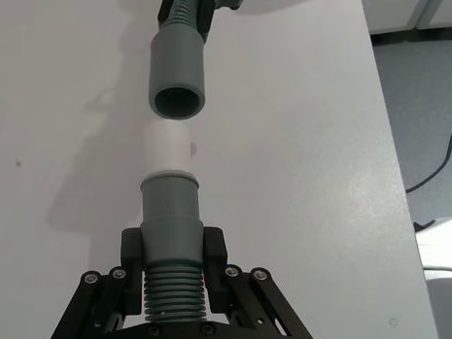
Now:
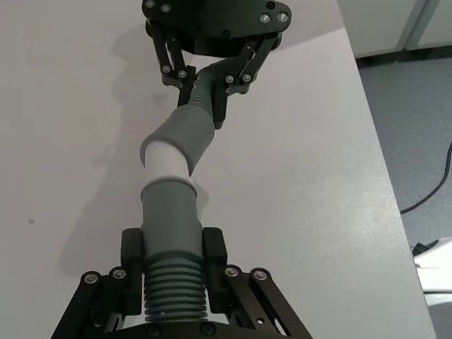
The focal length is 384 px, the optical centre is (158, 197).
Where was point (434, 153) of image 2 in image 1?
[438, 136]
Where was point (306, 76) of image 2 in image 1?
[314, 30]
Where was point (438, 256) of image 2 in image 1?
[434, 235]
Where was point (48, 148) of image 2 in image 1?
[41, 92]
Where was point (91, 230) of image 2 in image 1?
[82, 175]
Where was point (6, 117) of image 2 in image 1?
out of view
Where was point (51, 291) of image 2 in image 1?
[37, 234]
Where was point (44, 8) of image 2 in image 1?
out of view
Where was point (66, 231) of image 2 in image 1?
[56, 176]
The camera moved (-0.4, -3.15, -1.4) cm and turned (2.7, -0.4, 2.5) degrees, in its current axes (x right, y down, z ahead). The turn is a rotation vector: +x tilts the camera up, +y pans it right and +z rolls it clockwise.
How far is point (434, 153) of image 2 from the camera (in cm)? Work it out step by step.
In image 1: (438, 136)
Lens distortion: too large to triangulate
Depth ≈ 114.3 cm
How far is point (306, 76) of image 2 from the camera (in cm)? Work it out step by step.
In image 1: (314, 30)
Lens distortion: small
With the camera's turn undone = (314, 30) rotated by (-2.7, 0.4, -2.5) degrees = (307, 44)
Disparity in y = 44 − 76 = -32 px
Pixels from centre = 44 − 197 = -153 px
Depth = (focal length × move down − pixels from centre × move ahead) ÷ disparity = (384 × (-3.15) − (-153) × (-1.4)) ÷ (-32) = (-1209.6 − 214.2) ÷ (-32) = -1423.8 ÷ (-32) = 44.5 cm
